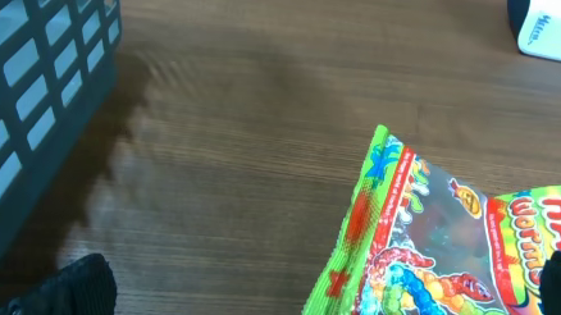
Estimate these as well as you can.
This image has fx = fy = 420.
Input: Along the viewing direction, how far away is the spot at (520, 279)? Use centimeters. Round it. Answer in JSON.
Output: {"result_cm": 22}
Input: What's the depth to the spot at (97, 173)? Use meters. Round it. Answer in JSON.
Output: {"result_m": 0.30}
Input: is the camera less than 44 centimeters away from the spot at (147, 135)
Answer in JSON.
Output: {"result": true}
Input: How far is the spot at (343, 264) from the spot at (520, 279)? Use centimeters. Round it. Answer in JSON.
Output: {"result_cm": 10}
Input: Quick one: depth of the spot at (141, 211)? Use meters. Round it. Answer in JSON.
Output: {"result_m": 0.28}
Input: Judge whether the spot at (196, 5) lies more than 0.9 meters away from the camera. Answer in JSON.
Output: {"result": false}
